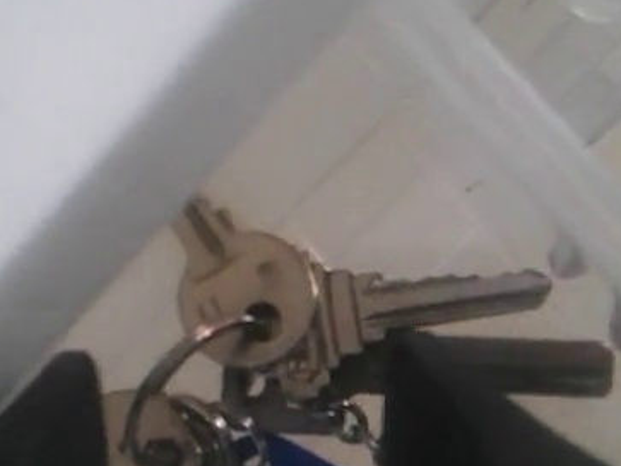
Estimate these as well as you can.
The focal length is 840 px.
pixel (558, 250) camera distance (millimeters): 291
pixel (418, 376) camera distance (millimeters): 107
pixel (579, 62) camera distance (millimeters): 299
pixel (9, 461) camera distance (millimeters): 84
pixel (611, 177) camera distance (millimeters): 292
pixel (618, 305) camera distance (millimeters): 284
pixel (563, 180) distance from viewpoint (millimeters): 295
